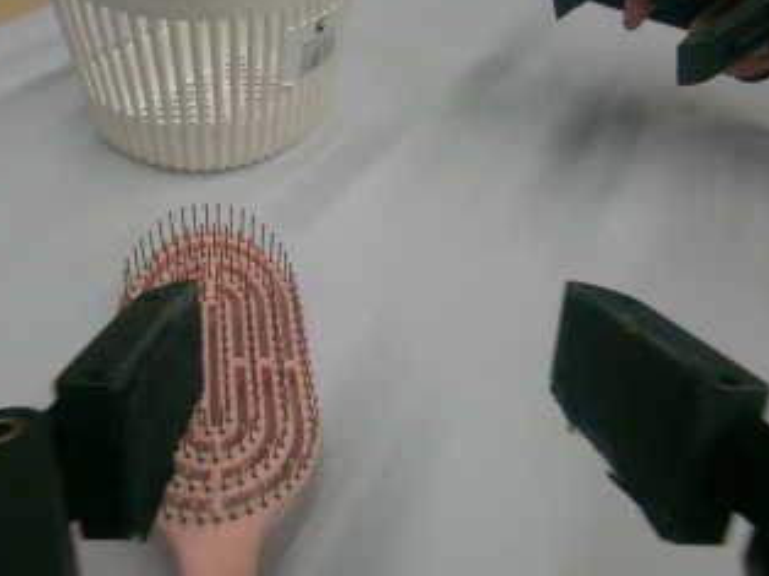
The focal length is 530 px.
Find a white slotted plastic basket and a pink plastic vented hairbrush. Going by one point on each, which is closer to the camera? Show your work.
White slotted plastic basket: at (204, 62), depth ≈ 22.8 cm
Pink plastic vented hairbrush: at (243, 459), depth ≈ 16.9 cm
Compare the depths: 16.9 < 22.8
Closer: pink plastic vented hairbrush
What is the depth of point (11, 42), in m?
0.343
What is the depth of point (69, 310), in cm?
21.8
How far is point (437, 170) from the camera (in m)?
0.306
